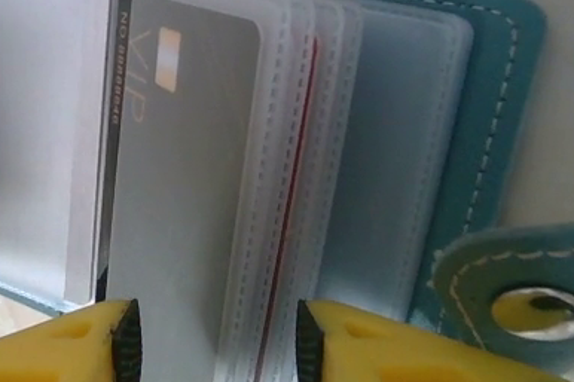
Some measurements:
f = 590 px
<question>If this photo is mirrored horizontally, which side of the teal folding wallet at pixel (507, 26) will the grey credit card at pixel (188, 89) be on, left or right?</question>
<answer>Right.</answer>
<question>Should the operator aim the camera further right or left to frame the grey credit card at pixel (188, 89) in the middle?</question>
<answer>Left.</answer>
<question>Is 'go right' good advice for getting the gripper to the teal folding wallet at pixel (507, 26), judging by the camera view?</question>
<answer>Yes.</answer>
